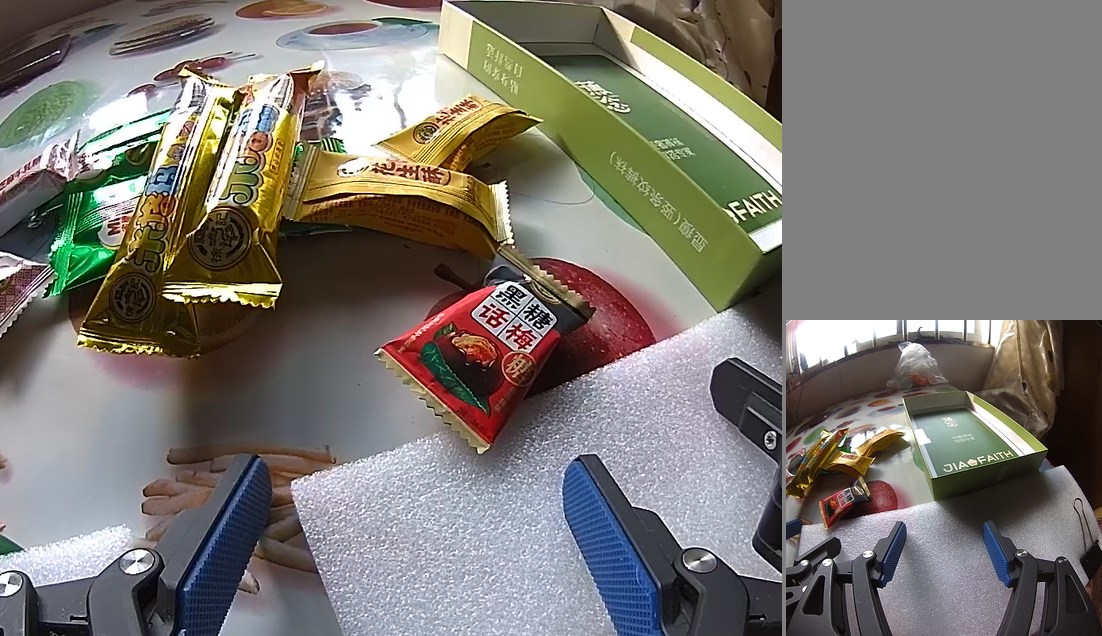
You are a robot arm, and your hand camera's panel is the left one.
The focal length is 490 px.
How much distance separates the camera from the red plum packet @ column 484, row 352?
Roughly 0.131 m.
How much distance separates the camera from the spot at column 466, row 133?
Roughly 0.191 m.
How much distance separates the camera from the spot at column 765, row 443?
Roughly 0.102 m.
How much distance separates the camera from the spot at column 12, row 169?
Roughly 0.210 m.
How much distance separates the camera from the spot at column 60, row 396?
Roughly 0.131 m.
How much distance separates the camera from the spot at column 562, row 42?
Roughly 0.315 m.
